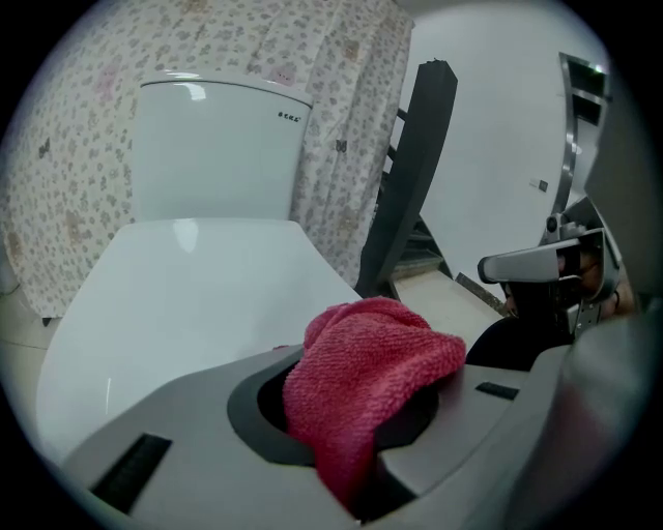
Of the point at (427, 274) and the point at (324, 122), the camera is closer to the point at (324, 122).
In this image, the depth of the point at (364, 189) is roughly 71.8 centimeters.
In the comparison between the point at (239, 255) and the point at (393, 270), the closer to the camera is the point at (239, 255).
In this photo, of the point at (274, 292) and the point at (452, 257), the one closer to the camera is the point at (274, 292).
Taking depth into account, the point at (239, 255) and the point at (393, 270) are 79.2 centimeters apart.
